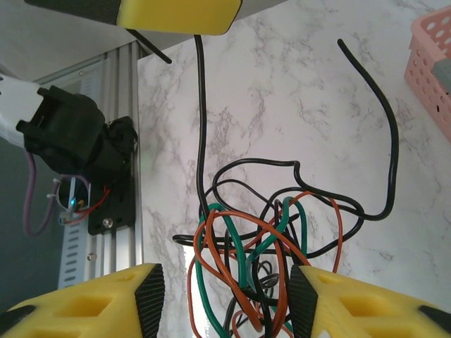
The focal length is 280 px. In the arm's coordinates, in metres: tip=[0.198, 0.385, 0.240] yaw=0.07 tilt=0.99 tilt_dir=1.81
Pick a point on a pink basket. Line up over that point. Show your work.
Pink basket: pixel (431, 29)
Going straight down, the gripper lands at: (284, 310)
Gap right in the image ≈ 0.197 m
Gap up in the image ≈ 0.275 m
Image right, in the arm's axes = (cos(yaw), sin(yaw)) = (cos(0.07), sin(0.07)) = (0.998, 0.070)
Image up, in the arm's axes = (-sin(yaw), cos(yaw)) = (-0.070, 0.998)
Move = gap right × image right + gap up × image up = 0.197 × (0.998, 0.070) + 0.275 × (-0.070, 0.998) = (0.177, 0.288) m
Target = tip + move = (0.198, 0.385) + (0.177, 0.288) = (0.375, 0.673) m
Distance to move = √(0.177² + 0.288²) = 0.338 m
Already lined up (within 0.02 m)? 0.338 ≥ 0.02, so no
